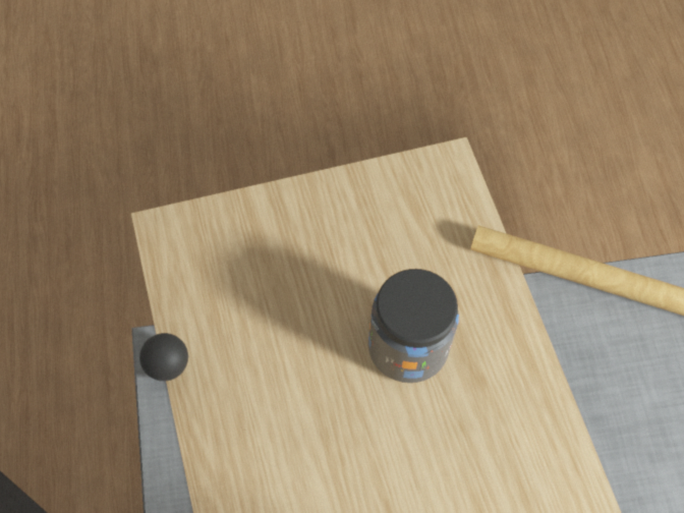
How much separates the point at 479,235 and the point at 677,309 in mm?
194

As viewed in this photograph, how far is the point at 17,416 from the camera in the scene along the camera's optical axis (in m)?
1.790

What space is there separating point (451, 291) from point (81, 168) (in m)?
1.425

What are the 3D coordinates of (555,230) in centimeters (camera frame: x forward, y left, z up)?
(199.9, -44.8, 5.4)

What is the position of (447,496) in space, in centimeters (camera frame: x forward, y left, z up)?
(81.3, -9.0, -20.5)

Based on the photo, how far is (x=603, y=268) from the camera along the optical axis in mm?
889

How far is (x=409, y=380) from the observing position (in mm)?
847

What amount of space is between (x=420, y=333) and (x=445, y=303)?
3.4 centimetres

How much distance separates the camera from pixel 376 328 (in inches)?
31.60

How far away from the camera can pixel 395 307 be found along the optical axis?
79.1 cm

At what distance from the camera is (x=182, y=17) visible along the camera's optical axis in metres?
2.248

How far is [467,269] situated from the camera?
915 mm

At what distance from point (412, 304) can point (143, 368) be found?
0.244 metres

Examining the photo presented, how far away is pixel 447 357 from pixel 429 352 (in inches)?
2.76

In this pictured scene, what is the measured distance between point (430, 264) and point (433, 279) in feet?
0.374

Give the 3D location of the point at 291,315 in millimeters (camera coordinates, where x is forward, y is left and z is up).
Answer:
(889, 47, -55)

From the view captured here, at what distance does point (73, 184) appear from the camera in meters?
2.029

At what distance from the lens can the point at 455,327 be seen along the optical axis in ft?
2.637
